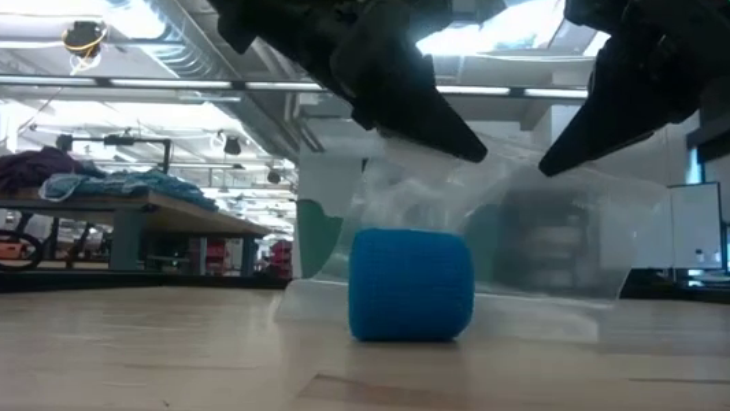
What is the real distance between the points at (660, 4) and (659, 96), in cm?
6.2
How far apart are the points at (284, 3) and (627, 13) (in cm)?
22.2
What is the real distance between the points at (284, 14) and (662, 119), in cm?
25.6
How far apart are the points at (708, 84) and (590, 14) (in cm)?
12.9
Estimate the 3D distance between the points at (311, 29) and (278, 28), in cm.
2.7
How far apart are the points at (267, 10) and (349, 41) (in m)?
0.114
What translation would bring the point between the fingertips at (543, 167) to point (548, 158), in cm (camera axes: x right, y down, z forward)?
0.1, -0.5, -1.0
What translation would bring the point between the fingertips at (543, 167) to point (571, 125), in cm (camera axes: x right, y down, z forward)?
1.2, -2.4, -2.2
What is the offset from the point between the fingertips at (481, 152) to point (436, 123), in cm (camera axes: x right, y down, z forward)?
-3.4, -1.9, -1.1
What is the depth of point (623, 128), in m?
0.273
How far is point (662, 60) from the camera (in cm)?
23.7
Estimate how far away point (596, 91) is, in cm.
27.6
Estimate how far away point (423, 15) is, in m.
0.322
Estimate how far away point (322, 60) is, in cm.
31.7
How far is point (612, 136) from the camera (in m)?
0.277
